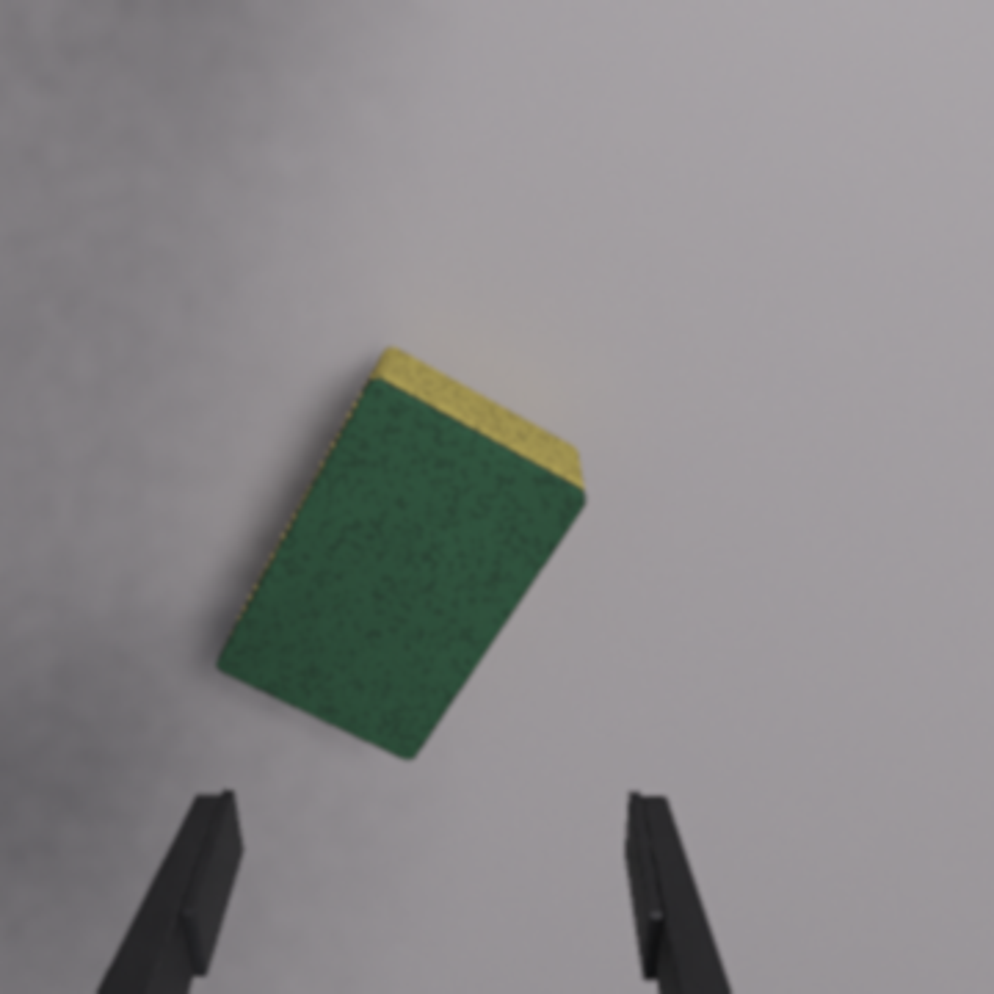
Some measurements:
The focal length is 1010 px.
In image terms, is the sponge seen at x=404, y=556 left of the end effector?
Yes
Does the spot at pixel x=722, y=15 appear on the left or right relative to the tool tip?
Right
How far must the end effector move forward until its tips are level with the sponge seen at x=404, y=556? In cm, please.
13.0 centimetres
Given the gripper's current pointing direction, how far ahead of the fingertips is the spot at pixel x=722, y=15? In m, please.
0.177 metres
